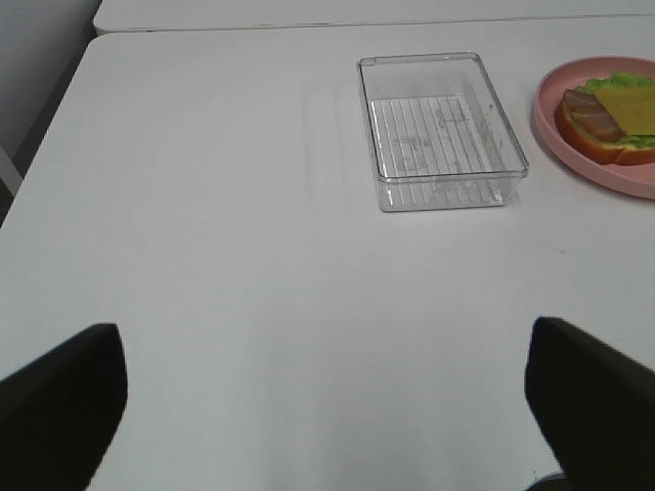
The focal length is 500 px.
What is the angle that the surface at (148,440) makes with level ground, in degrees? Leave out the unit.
0
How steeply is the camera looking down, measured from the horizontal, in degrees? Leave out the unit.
52
